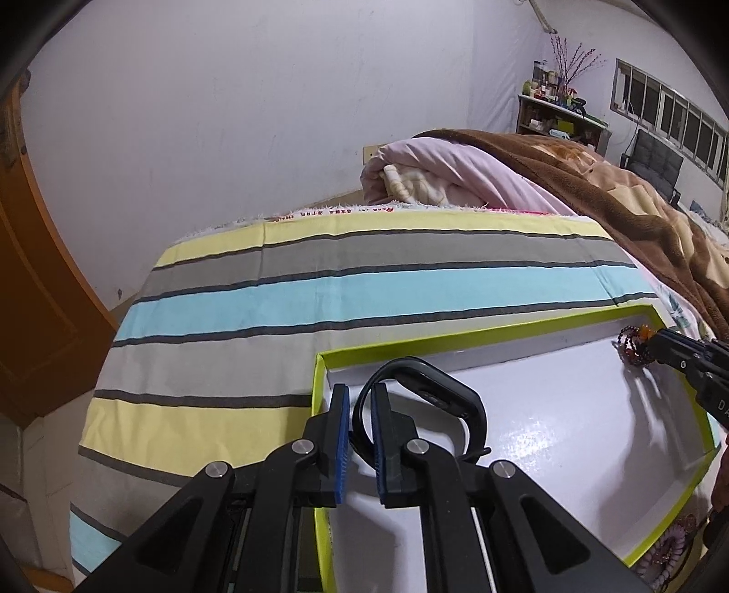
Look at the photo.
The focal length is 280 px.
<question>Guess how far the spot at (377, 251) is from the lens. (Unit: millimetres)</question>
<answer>The spot at (377, 251) sits about 234 mm away.</answer>
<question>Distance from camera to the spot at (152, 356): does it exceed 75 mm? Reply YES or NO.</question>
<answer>YES.</answer>
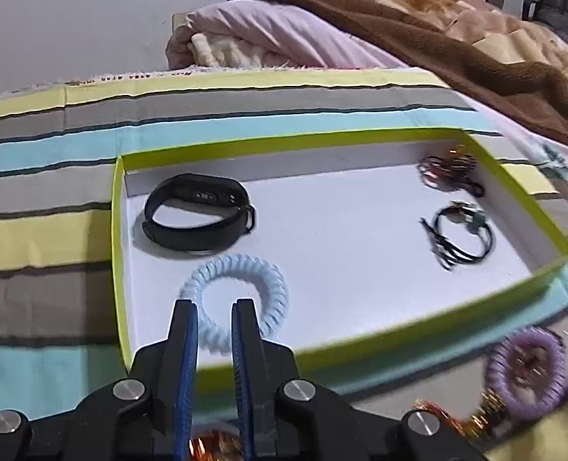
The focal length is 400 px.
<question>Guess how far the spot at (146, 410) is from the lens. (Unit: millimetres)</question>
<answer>The spot at (146, 410) sits about 71 mm away.</answer>
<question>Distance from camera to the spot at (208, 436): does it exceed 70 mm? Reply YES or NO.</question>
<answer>YES.</answer>
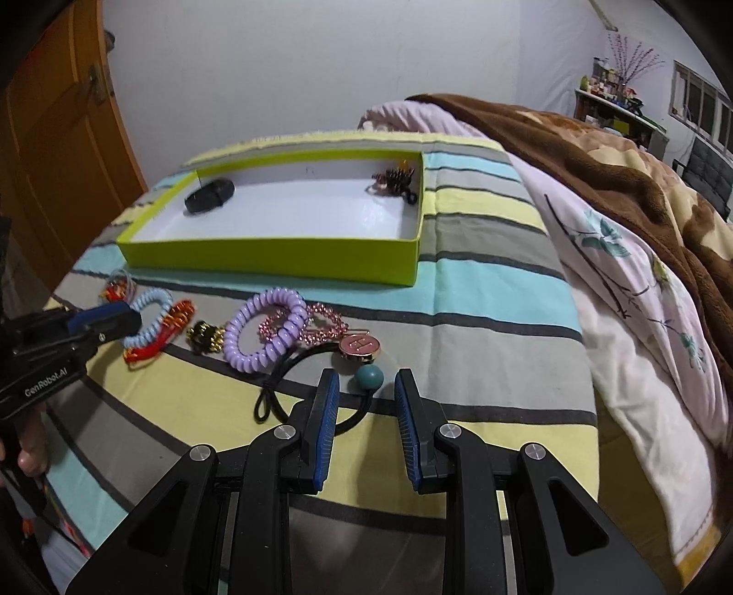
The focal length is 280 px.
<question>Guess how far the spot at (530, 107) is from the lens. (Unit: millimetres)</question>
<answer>The spot at (530, 107) sits about 1262 mm away.</answer>
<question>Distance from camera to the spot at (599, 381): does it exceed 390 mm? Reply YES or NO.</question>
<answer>NO.</answer>
